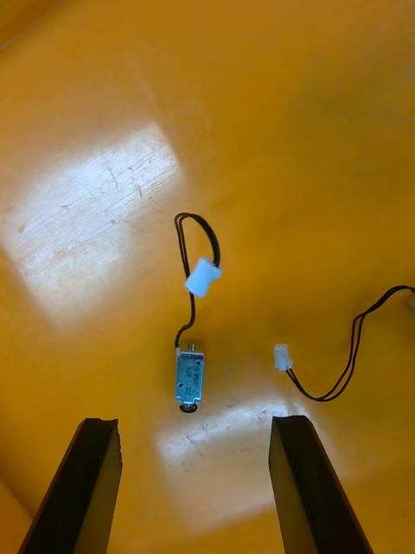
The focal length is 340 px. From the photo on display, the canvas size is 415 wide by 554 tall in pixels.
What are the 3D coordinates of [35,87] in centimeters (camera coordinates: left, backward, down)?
(5.7, -11.6, -6.3)

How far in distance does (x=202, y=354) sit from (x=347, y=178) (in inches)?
3.14

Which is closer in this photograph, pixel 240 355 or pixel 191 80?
pixel 191 80

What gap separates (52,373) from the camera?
14.6 centimetres

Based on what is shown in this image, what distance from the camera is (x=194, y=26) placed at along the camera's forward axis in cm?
10.7

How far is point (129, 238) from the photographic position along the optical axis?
0.417ft

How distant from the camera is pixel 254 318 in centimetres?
13.1

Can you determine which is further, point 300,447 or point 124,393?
point 124,393

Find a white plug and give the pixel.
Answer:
(204, 278)

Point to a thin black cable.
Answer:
(185, 260)

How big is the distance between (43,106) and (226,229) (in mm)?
77

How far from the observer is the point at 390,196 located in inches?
4.51

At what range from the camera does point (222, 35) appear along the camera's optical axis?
0.352 ft

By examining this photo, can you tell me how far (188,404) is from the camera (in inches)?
5.25

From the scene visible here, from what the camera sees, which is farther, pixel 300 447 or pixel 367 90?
pixel 367 90

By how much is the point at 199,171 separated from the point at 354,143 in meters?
0.053

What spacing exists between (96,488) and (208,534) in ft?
0.394

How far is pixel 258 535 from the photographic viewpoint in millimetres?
160

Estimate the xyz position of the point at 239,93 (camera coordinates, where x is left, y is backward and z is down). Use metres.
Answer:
(-0.013, -0.111, -0.058)
